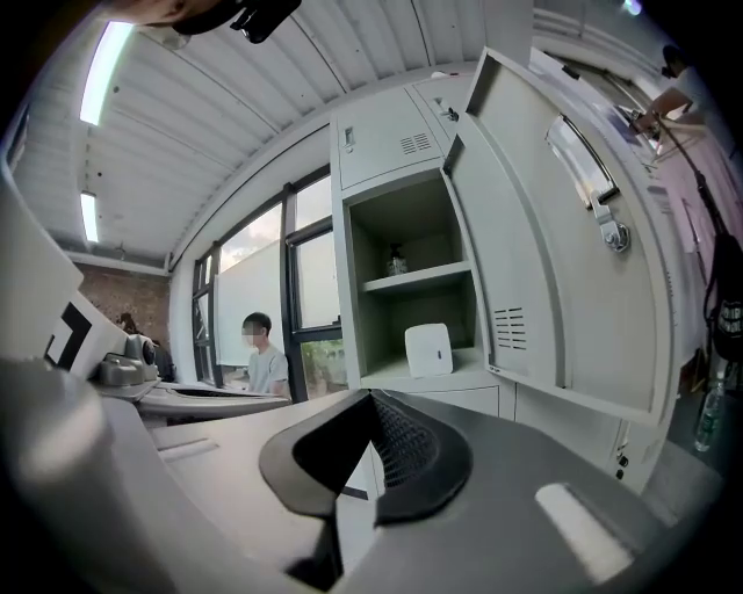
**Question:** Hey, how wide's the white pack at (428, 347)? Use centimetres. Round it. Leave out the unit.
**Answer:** 8

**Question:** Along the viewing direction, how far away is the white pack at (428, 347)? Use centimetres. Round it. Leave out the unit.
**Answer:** 30

